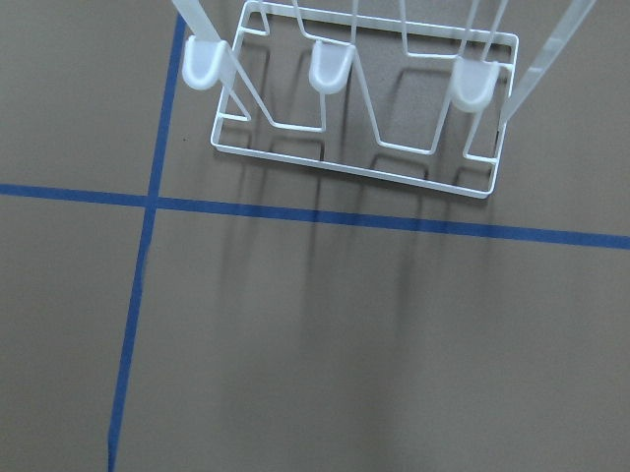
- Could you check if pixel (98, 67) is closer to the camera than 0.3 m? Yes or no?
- no
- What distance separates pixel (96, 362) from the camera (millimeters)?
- 374 mm
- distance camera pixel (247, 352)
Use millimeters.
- 361 mm
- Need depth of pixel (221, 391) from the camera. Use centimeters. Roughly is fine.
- 36 cm
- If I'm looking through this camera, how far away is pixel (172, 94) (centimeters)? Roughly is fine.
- 40 cm
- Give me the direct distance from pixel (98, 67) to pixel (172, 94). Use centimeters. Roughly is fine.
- 8 cm
